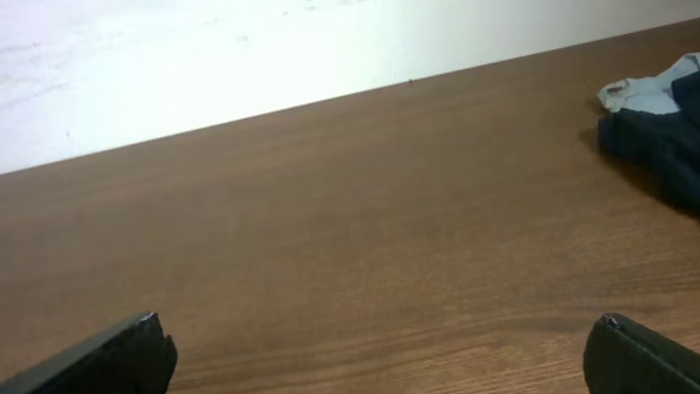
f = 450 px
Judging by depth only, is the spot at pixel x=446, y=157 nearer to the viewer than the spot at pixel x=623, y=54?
Yes.
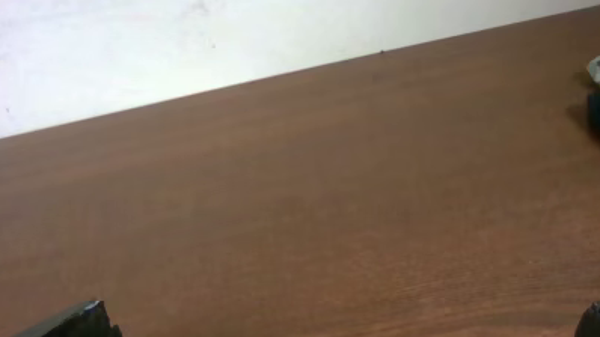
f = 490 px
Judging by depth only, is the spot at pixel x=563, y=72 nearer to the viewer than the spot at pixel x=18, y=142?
Yes.
